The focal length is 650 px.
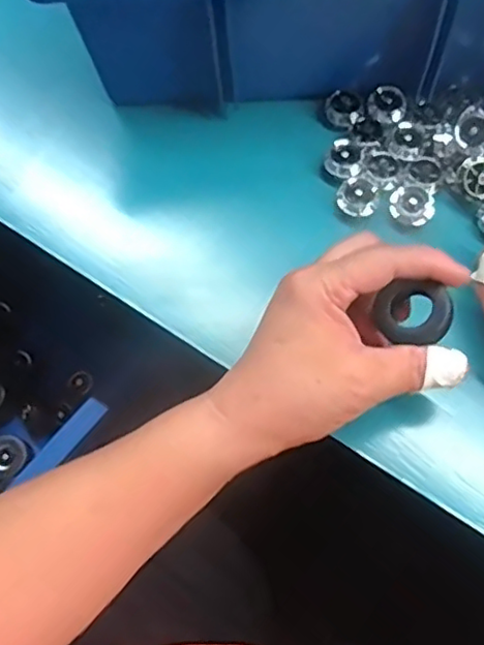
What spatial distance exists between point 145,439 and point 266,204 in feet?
0.720

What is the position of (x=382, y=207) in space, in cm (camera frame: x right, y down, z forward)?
(8.6, -7.1, 39.6)

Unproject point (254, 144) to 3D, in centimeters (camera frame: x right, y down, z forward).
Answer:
(0.9, -12.1, 44.4)

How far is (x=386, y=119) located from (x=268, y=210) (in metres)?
0.105

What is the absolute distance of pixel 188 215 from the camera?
508 millimetres

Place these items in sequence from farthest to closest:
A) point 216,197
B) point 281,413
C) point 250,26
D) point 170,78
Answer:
point 216,197 → point 170,78 → point 250,26 → point 281,413

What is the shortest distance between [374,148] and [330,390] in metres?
0.184

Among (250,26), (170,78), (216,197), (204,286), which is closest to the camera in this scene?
(250,26)

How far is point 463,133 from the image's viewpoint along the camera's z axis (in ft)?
1.265

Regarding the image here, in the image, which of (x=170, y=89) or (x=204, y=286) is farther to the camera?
(x=204, y=286)

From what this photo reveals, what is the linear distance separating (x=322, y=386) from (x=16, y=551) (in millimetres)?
157

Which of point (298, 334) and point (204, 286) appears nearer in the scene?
point (298, 334)

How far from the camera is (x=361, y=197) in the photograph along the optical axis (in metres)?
0.391

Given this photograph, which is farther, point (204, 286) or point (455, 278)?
point (204, 286)

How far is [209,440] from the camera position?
0.305 meters

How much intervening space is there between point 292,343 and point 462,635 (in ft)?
1.066

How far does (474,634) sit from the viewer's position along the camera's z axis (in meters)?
0.478

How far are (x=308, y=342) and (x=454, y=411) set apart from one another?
0.121 metres

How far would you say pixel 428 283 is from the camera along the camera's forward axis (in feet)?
1.040

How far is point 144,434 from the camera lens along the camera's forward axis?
0.320m

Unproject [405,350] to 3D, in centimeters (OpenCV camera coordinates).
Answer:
(7.9, 1.4, 30.9)

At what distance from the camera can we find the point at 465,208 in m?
0.394

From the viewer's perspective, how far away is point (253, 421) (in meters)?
0.301
